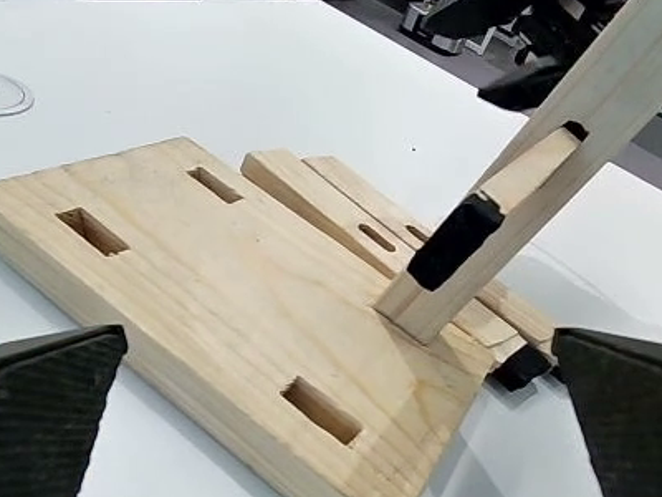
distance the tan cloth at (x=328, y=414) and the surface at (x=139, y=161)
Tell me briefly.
I'd need a view that shows the tan cloth, and this one doesn't.

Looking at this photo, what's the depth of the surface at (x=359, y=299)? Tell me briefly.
Looks like 26.6 cm.

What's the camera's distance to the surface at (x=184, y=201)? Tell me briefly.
That's 28.1 cm.

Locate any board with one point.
(x=209, y=289)

